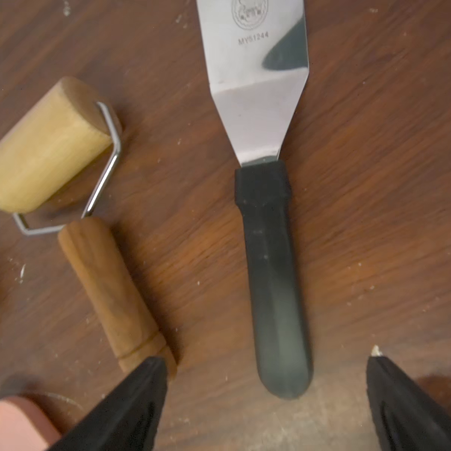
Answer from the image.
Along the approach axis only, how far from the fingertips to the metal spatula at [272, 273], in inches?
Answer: 2.1 inches forward.
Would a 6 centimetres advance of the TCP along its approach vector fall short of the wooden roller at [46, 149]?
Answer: Yes
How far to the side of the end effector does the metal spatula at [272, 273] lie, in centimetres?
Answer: Just about 1.3 centimetres to the right.
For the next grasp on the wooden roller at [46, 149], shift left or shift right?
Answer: Left, judging by the image.
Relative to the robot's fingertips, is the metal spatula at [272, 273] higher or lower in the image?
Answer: In the image, the metal spatula at [272, 273] appears higher than the robot's fingertips.
